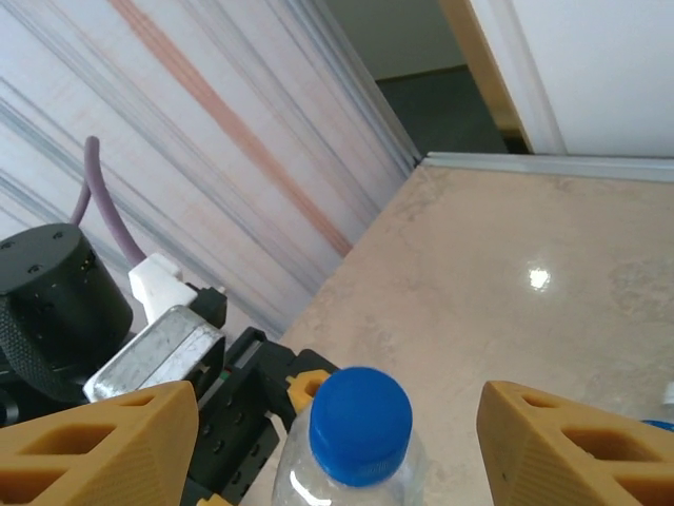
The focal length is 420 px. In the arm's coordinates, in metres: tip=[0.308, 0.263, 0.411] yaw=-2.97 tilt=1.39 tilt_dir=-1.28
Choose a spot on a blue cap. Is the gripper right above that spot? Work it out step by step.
Blue cap: at (360, 422)
Spot straight below the gripper: below the image
Gap right in the image ≈ -0.011 m
Gap up in the image ≈ 0.009 m
Image right, in the arm's axes = (cos(yaw), sin(yaw)) = (cos(-2.97), sin(-2.97)) = (-0.985, -0.171)
Image up, in the arm's axes = (-sin(yaw), cos(yaw)) = (0.171, -0.985)
Move = gap right × image right + gap up × image up = -0.011 × (-0.985, -0.171) + 0.009 × (0.171, -0.985) = (0.012, -0.007) m
Goal = tip + move = (0.308, 0.263) + (0.012, -0.007) = (0.320, 0.256) m
Length of the move = √(0.012² + (-0.007)²) = 0.014 m
Lined up (within 0.02 m)? 0.014 < 0.02, so yes
